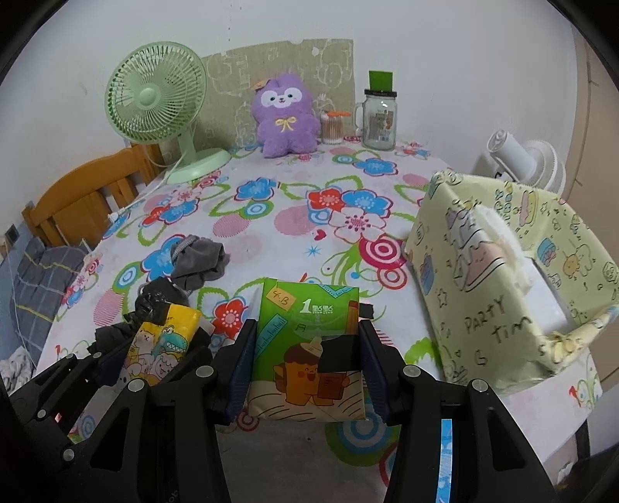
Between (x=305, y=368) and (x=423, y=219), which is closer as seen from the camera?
(x=305, y=368)

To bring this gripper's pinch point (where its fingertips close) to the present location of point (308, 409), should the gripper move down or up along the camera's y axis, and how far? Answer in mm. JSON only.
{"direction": "down", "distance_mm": 25}

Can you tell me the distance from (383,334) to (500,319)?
10.3 cm

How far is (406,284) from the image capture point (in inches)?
8.25

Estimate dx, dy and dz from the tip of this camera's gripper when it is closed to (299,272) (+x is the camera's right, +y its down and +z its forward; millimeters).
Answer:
(-9, -29, 102)

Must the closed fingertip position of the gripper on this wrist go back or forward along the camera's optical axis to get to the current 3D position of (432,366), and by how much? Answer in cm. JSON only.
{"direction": "forward", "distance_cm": 2.2}

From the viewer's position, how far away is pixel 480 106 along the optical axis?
47.0 centimetres

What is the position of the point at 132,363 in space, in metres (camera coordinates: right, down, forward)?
(-0.108, 0.061, 0.109)

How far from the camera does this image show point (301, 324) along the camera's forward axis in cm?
11.0

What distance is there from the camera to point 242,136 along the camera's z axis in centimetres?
56.1

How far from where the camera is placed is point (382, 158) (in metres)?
0.436

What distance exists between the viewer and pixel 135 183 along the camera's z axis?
23.15 inches

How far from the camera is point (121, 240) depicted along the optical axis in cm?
31.4

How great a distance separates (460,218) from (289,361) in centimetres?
12.5

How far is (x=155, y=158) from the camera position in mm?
529

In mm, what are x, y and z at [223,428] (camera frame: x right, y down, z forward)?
(-60, 115, 131)

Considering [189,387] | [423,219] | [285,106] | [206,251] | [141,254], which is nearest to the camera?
[189,387]

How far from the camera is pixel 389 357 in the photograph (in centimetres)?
8.4

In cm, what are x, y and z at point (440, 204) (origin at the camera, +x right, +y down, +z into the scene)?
(9.3, -4.3, 14.6)

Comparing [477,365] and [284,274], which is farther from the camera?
[284,274]

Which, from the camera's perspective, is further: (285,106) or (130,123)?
(285,106)

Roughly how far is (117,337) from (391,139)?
568mm

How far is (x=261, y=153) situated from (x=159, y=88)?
0.943 ft

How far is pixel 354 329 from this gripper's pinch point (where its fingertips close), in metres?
0.029

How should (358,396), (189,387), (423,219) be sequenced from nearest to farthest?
(189,387)
(358,396)
(423,219)

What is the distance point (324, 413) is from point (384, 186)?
0.336 metres

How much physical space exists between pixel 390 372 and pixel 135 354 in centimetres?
14.3
